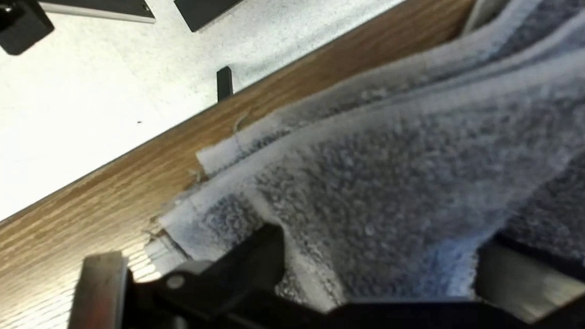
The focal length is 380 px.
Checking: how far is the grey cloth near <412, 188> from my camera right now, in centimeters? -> approx. 11.7 centimeters
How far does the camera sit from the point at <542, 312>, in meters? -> approx. 0.081 meters
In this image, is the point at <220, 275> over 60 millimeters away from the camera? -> yes
